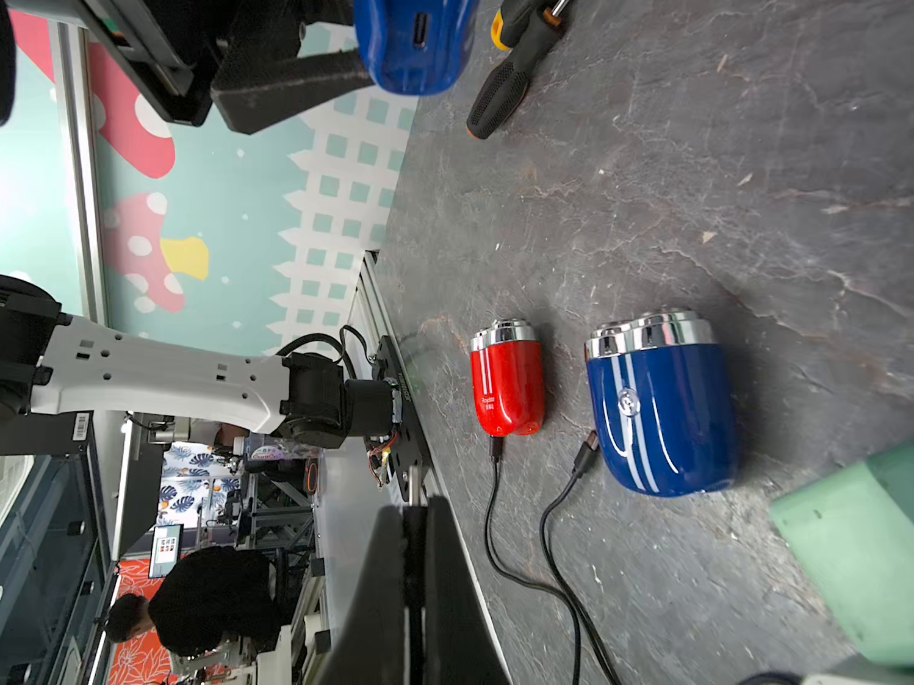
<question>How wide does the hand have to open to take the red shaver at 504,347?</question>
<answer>Probably around 1.8 inches.</answer>
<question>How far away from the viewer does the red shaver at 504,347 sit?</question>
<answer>Around 10.5 inches.</answer>
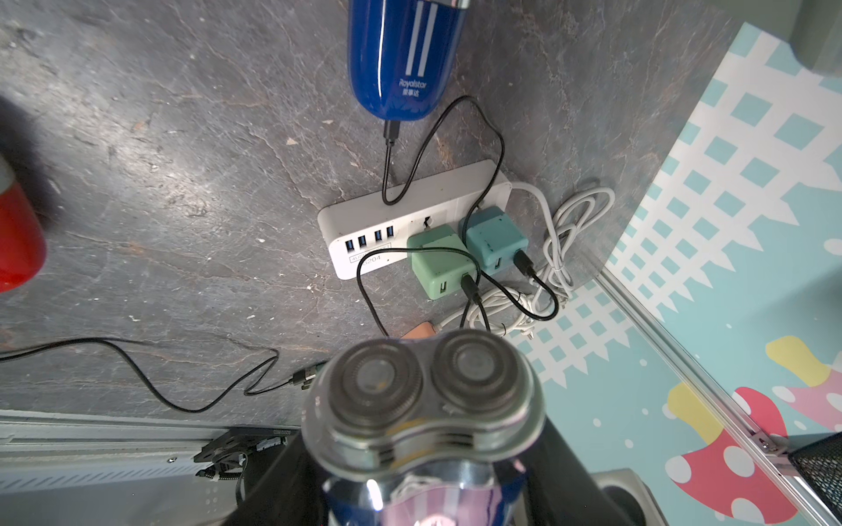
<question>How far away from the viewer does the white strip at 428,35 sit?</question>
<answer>Around 5.3 inches.</answer>
